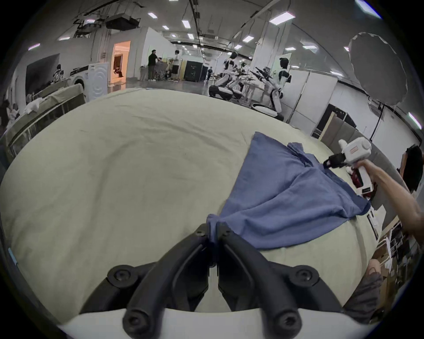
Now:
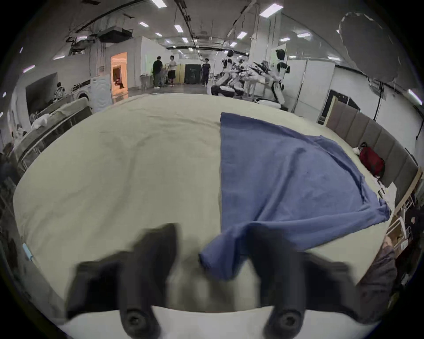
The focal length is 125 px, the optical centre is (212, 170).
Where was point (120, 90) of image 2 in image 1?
[118, 79]
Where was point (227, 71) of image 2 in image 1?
[228, 73]
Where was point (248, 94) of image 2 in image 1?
[246, 98]
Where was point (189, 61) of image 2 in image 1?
[191, 58]
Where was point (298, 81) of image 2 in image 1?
[297, 91]
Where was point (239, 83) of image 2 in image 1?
[238, 86]
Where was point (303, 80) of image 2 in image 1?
[302, 91]
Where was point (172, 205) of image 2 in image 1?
[137, 243]
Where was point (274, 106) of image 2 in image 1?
[271, 114]
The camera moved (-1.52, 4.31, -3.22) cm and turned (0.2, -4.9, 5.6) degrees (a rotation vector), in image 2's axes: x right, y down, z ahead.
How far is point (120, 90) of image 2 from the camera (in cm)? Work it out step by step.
In image 1: (118, 79)
Lens distortion: too large to triangulate
Depth ≈ 470.5 cm
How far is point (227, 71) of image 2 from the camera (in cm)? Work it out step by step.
In image 1: (228, 73)
Lens distortion: too large to triangulate
Depth ≈ 280.8 cm
